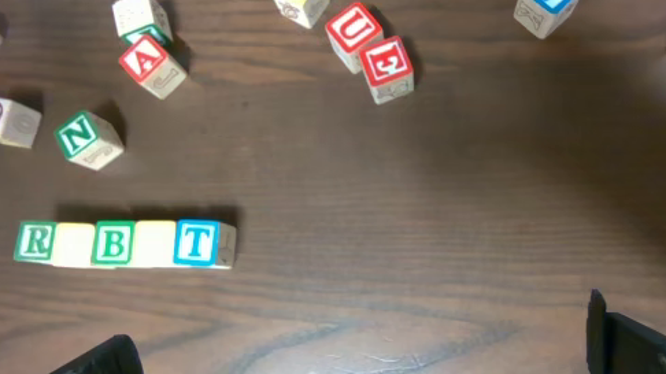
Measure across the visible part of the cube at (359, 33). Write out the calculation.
Physical size ~ 3.3 cm
Endpoints: (337, 52), (375, 21)
Size in pixels = sqrt((375 - 337)**2 + (52 - 21)**2) = 49 px
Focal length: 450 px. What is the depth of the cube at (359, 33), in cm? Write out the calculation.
Distance = focal length * physical size / size in pixels = 450 * 3.3 / 49 = 30.3 cm
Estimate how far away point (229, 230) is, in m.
0.308
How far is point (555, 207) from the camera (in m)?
0.293
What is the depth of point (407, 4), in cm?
33.6
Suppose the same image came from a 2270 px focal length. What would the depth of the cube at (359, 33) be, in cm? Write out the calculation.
Distance = focal length * physical size / size in pixels = 2270 * 3.3 / 49 = 152.9 cm
